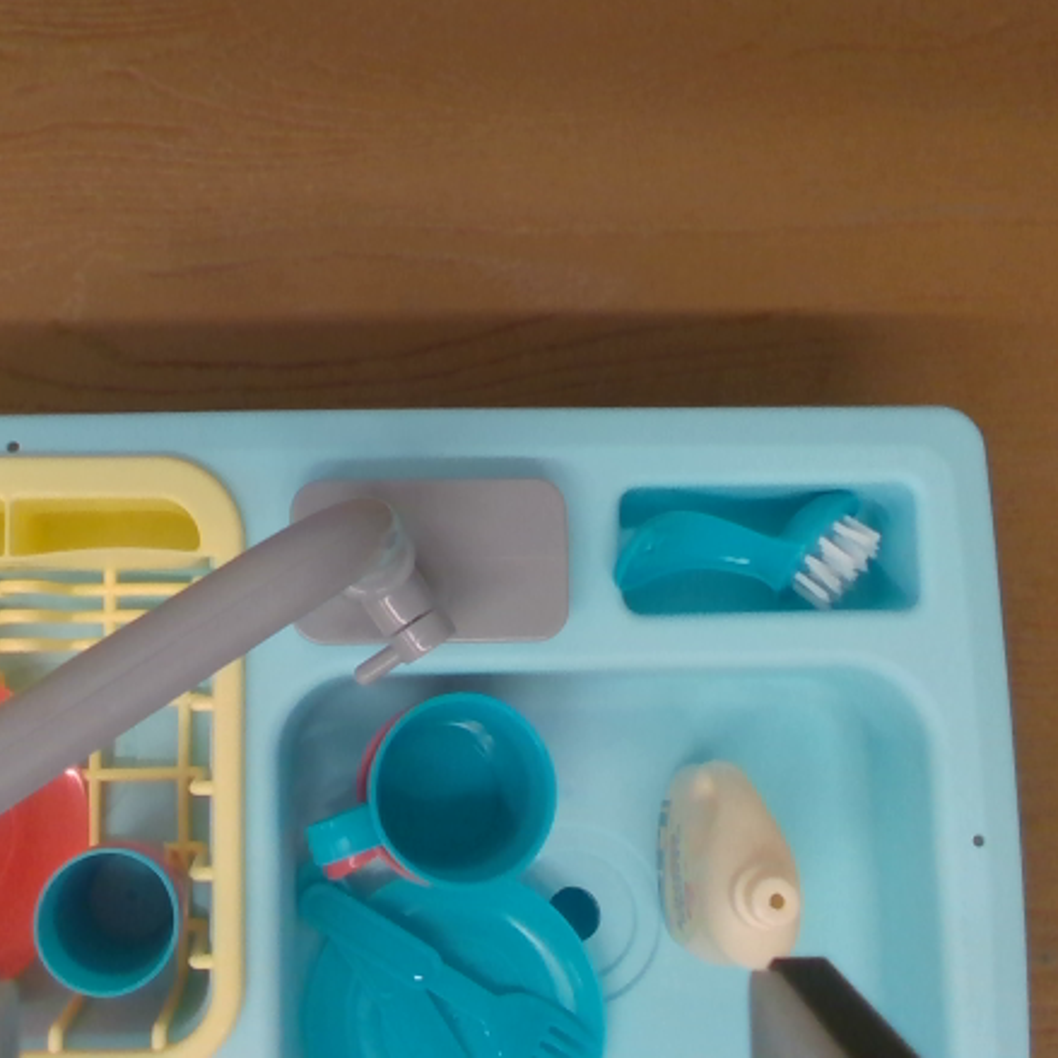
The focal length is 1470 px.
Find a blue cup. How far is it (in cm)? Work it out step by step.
Location: (459, 782)
Opposite edges: (431, 700), (431, 883)
Apparent size = 883 - 700 = 183 px
Physical size ≈ 5.5 cm
Distance = focal length · physical size / apparent size = 1470 · 5.5 / 183 = 44.2 cm
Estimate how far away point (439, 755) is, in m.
0.48
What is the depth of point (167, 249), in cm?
56.2
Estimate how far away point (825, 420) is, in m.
0.46
